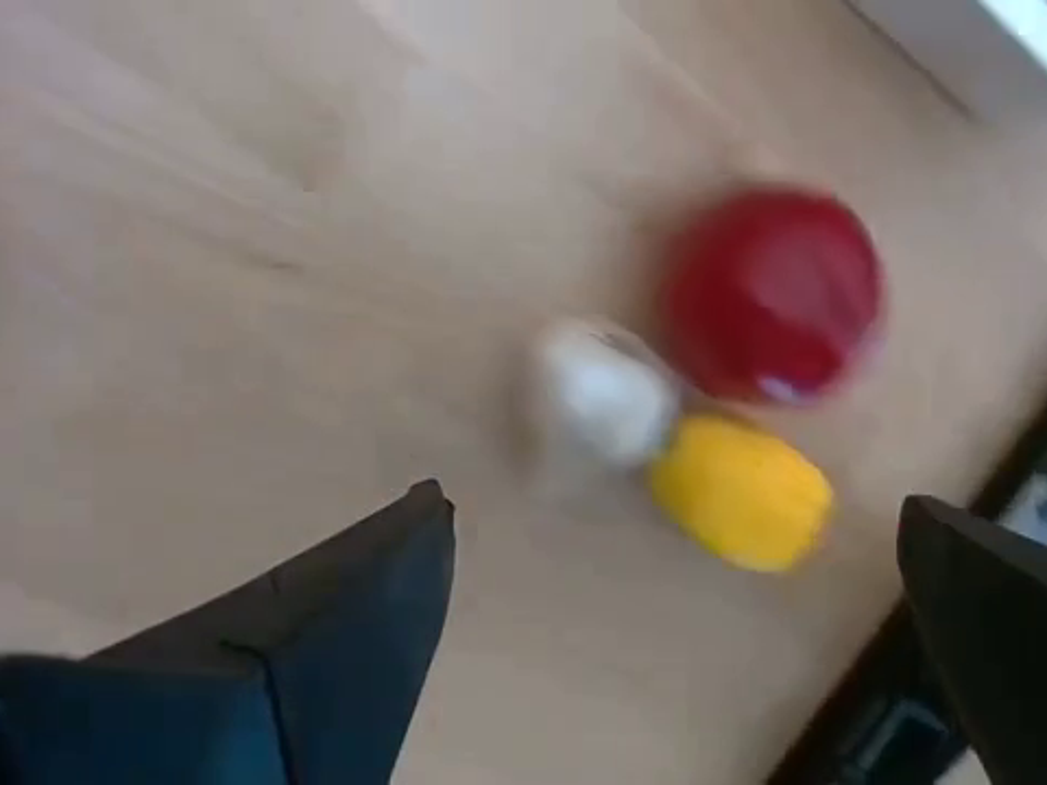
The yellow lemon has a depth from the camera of nine inches.
